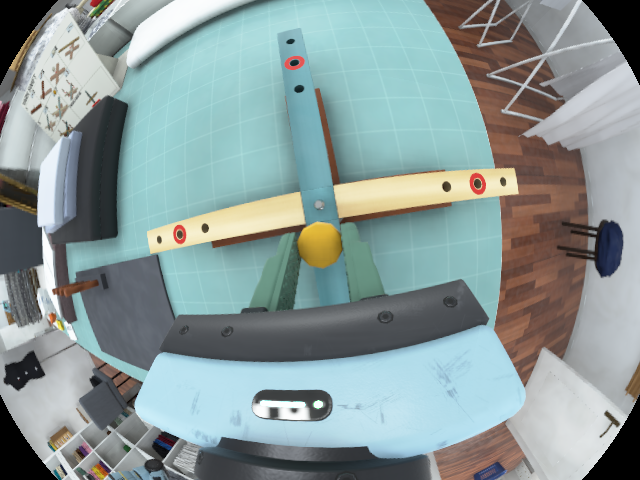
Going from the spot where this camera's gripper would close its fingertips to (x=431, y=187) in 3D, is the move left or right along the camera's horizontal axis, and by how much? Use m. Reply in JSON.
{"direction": "right", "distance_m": 0.105}

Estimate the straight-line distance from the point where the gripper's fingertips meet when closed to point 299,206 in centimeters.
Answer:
5.5

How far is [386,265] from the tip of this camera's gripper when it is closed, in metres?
0.13

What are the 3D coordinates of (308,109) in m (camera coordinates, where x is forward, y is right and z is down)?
(0.182, -0.011, -0.127)

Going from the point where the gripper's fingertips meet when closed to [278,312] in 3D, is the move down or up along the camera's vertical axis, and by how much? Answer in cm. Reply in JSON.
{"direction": "down", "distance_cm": 2.4}

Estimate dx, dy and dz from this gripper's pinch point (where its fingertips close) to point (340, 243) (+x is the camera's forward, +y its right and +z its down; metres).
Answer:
(-0.011, 0.013, 0.002)

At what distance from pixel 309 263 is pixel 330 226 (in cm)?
2.9

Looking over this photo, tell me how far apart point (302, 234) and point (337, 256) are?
0.03 meters

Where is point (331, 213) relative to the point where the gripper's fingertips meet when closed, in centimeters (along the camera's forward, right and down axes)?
(3.9, 1.0, -2.4)

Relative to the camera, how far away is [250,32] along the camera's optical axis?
0.23 meters

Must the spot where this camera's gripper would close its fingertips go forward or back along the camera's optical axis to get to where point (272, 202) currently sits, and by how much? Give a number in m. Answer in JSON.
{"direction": "forward", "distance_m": 0.043}

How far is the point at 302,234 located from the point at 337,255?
27mm

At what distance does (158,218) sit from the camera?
0.921ft

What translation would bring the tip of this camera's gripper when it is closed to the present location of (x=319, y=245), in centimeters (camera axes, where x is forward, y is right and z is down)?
(-1.0, -0.1, 0.4)

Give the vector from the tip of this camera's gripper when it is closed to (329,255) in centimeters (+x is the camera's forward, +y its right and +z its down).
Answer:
(-1.0, 0.6, 1.0)

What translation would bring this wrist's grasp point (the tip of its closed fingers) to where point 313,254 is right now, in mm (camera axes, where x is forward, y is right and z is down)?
(-9, -5, 10)

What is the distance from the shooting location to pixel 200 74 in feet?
0.81

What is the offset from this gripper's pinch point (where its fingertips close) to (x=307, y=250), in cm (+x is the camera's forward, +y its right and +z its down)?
(-0.9, -0.9, 0.7)

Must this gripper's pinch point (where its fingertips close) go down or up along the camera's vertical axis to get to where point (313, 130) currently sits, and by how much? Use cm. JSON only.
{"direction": "up", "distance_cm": 10.4}

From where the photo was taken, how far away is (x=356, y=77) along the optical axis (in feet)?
0.75
